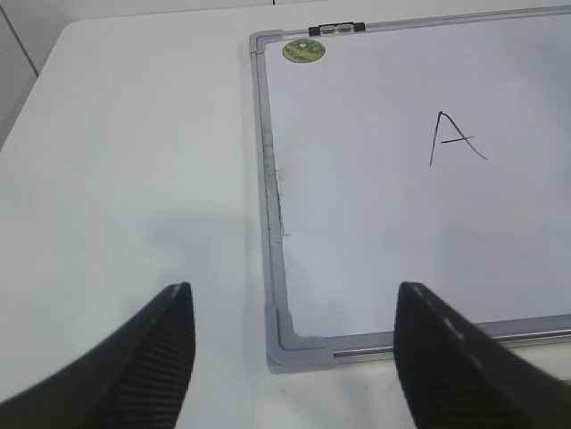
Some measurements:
79 centimeters: is the spot at pixel (496,116) farther than that from the camera? Return a boolean. Answer: False
Determine whether the spot at pixel (294,74) is positioned at a distance of less than 88 centimeters from the camera. Return a boolean. Answer: True
How much farther off is the spot at pixel (359,36) than the spot at pixel (240,257)? Answer: Roughly 20.9 centimeters.
What is the true 3D distance from the spot at pixel (294,74) to the spot at pixel (240,257)? Answer: Roughly 26.3 centimeters.
Which of these two is further from the camera: the spot at pixel (383,18), the spot at pixel (374,244)? Answer: The spot at pixel (383,18).
please estimate depth for the spot at pixel (79,27) Answer: Roughly 65.5 centimeters.
Judging from the image, how far is the spot at pixel (496,116) from the spot at pixel (383,18)? Answer: Roughly 24.5 centimeters.
